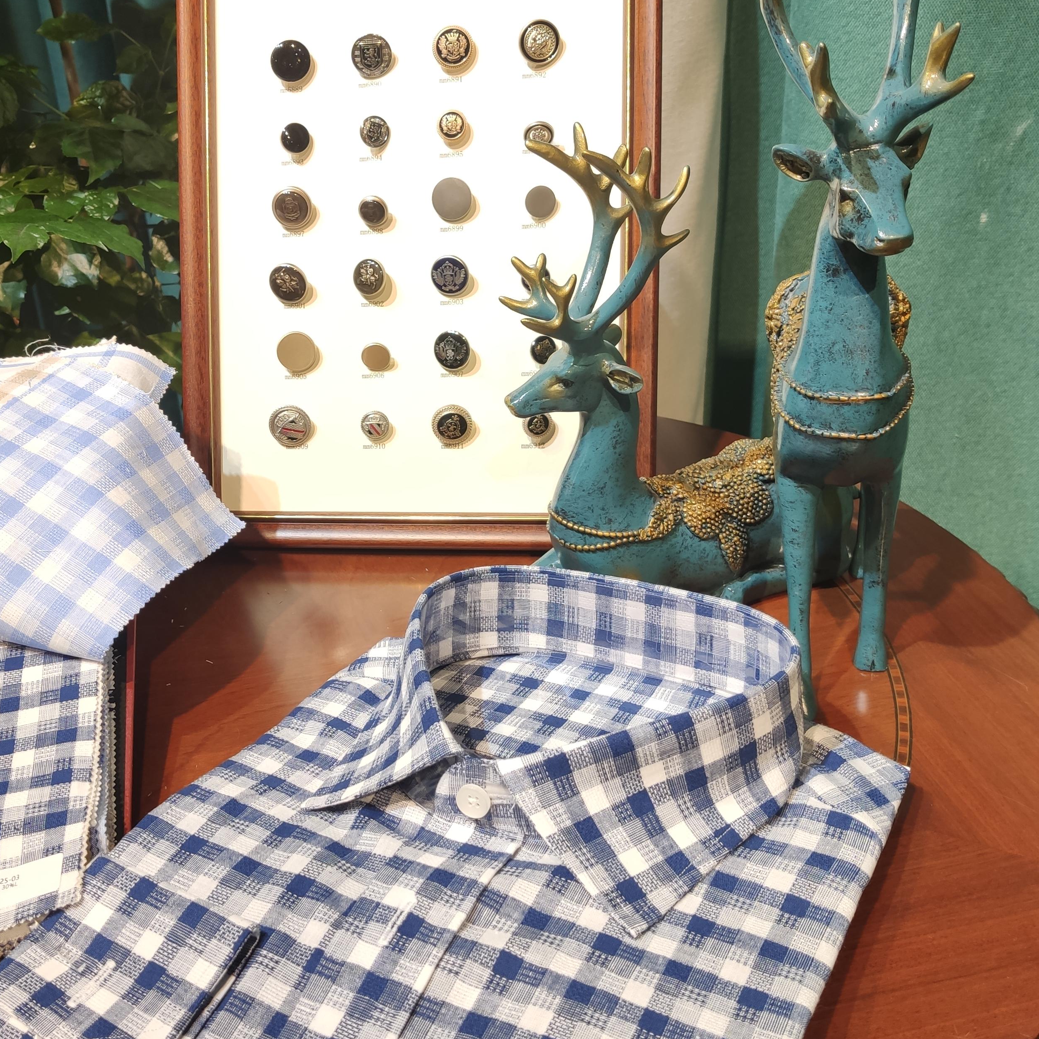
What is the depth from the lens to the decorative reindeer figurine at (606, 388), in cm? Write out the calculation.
Edge pixels: (579, 125), (683, 588)
True span parallel to the image plane ≈ 20.7 cm
Span in the image = √((683 - 579)² + (588 - 125)²) = 475 px
Focal length ≈ 1300 px
Depth = focal length · true span / span in the image = 1300 · 20.7 / 475 = 56.7 cm
